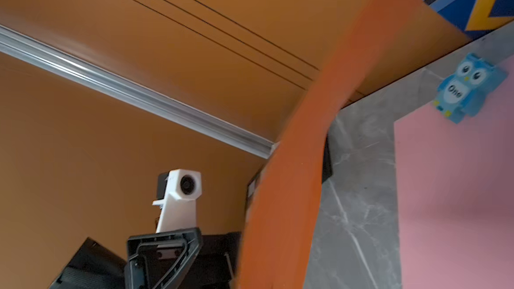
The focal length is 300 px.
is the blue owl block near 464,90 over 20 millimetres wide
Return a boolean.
true
